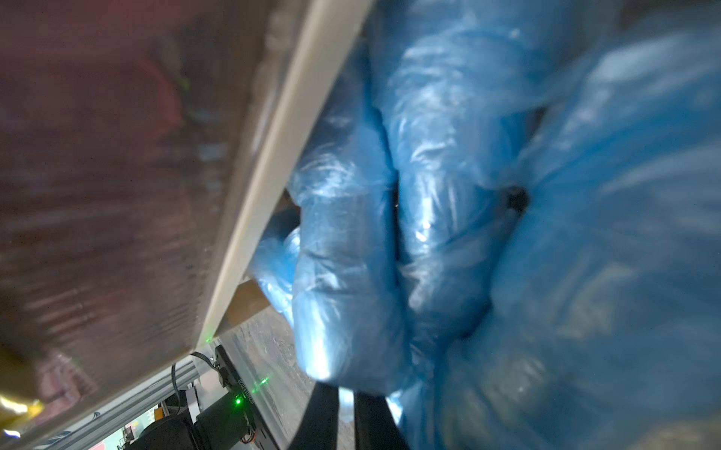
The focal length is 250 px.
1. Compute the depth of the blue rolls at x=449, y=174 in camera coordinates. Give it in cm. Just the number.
5.5
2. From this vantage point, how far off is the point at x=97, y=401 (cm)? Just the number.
10.0
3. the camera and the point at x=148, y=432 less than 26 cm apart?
no
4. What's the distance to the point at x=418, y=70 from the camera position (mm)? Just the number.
52
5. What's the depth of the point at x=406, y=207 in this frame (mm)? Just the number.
64
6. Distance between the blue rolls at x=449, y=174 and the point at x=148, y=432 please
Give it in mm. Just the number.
475
